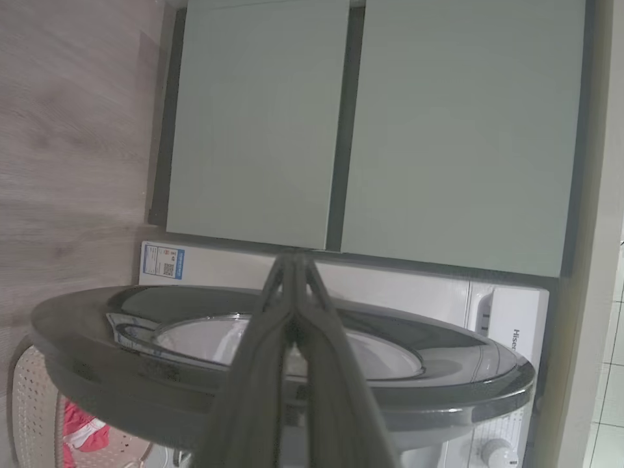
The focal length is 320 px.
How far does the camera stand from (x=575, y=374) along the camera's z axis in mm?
520

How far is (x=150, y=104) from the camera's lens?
76.8 cm

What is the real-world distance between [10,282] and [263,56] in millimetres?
608

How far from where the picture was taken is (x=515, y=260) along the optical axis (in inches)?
21.29

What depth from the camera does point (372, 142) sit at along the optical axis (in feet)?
1.920

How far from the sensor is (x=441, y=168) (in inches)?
22.06

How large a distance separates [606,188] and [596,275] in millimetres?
141

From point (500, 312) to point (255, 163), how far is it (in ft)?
1.738

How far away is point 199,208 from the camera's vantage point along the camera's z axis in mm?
667

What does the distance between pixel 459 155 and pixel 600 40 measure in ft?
0.909

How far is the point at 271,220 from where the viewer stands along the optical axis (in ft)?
2.074

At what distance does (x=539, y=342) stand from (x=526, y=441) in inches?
7.70

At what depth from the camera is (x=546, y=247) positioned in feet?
1.746

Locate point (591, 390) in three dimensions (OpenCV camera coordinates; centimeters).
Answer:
(47.2, 26.5, 51.5)

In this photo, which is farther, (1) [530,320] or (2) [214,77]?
(2) [214,77]

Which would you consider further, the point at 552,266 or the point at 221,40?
the point at 221,40

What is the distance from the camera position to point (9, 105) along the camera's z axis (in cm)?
48.8

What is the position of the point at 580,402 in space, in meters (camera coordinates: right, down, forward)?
(0.457, 0.286, 0.518)

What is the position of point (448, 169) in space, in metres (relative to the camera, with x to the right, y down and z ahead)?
(0.236, -0.112, 0.558)

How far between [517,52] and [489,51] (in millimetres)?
42

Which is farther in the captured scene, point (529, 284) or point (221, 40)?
point (221, 40)
